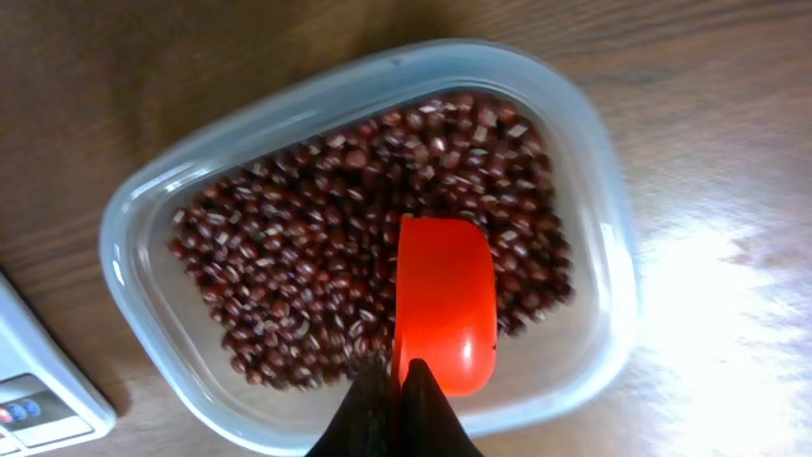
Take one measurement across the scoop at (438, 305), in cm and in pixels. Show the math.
Physical size ≈ 2.8 cm
Opposite edges: (396, 304), (495, 308)
Size in pixels = sqrt((495 - 396)^2 + (308 - 304)^2) = 99 px
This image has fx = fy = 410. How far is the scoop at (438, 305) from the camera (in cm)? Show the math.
Distance from the camera = focal length * physical size / size in pixels = 410 * 2.8 / 99 = 11.6 cm
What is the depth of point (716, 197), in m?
0.17
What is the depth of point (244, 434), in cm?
15.4
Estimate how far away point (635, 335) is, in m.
0.20
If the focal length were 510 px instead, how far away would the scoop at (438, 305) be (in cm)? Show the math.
Distance from the camera = focal length * physical size / size in pixels = 510 * 2.8 / 99 = 14.4 cm
